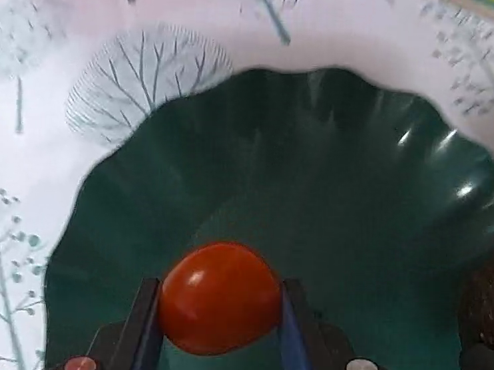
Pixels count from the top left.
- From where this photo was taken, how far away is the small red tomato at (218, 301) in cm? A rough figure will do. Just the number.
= 10
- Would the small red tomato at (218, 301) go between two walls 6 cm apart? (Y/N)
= Y
